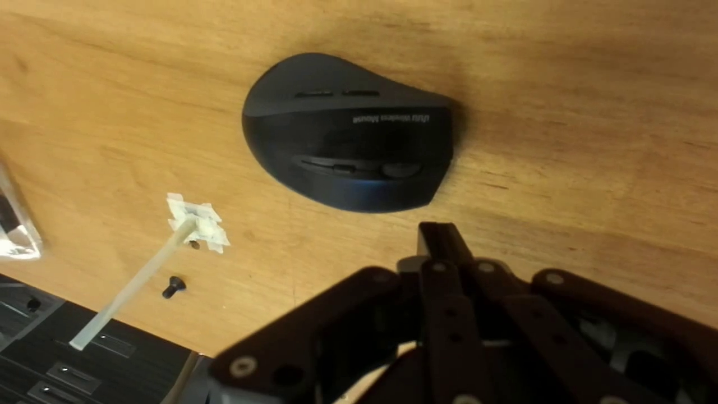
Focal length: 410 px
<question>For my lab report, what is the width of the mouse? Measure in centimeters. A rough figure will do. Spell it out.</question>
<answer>six centimetres</answer>
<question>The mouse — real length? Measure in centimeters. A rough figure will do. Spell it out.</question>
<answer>ten centimetres</answer>
